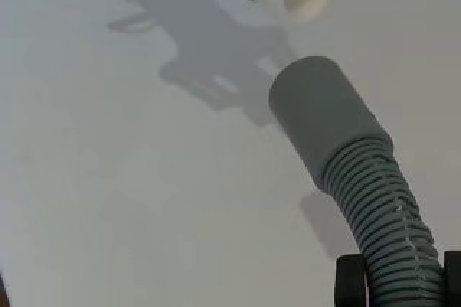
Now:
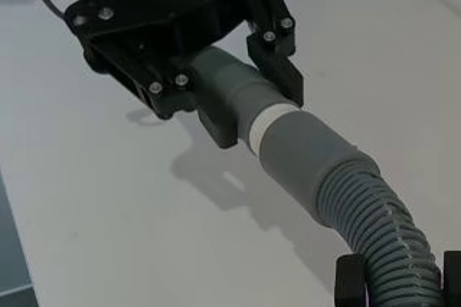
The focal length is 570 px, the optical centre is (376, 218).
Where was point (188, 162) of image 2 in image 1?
[173, 69]
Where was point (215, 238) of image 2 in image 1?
[204, 139]
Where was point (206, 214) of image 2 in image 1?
[195, 116]
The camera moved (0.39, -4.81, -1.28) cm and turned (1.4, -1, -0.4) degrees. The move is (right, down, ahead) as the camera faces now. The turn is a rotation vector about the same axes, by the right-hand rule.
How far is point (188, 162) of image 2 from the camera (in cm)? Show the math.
In image 1: (173, 69)
Lens distortion: small
Corrected for the turn = (173, 69) rotated by (-1.4, 1, 0.4) degrees = (186, 83)
Disparity in y = 83 - 162 = -79 px
Pixels from centre = 83 - 218 = -135 px
Depth = (focal length * move down - pixels from centre * move ahead) / disparity = (570 * (-4.81) - (-135) * (-1.28)) / (-79) = (-2741.7 - 172.8) / (-79) = -2914.5 / (-79) = 36.9 cm
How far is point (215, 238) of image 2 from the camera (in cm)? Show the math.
In image 1: (204, 139)
Lens distortion: small
Corrected for the turn = (204, 139) rotated by (-1.4, 1, 0.4) degrees = (216, 152)
Disparity in y = 152 - 238 = -86 px
Pixels from centre = 152 - 218 = -66 px
Depth = (focal length * move down - pixels from centre * move ahead) / disparity = (570 * (-4.81) - (-66) * (-1.28)) / (-86) = (-2741.7 - 84.48) / (-86) = -2826.18 / (-86) = 32.9 cm
